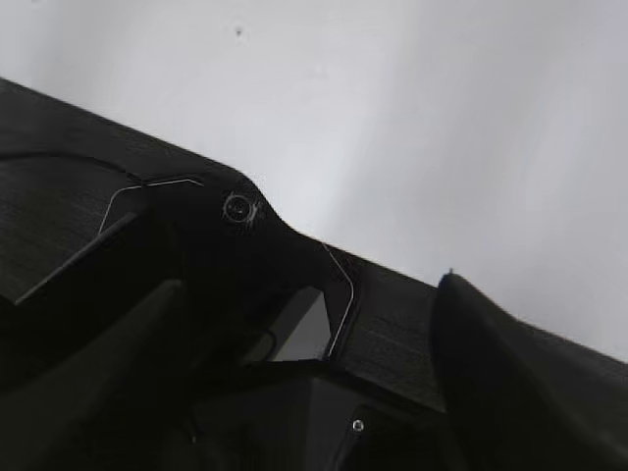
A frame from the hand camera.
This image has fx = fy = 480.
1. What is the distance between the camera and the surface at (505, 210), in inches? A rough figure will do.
12 in
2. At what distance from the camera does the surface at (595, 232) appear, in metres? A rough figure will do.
0.29 m
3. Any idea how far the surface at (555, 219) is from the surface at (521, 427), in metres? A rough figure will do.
0.25 m
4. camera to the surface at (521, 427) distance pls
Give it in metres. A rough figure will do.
0.08 m
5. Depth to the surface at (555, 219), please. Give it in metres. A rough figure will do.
0.30 m
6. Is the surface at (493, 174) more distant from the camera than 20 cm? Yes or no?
Yes
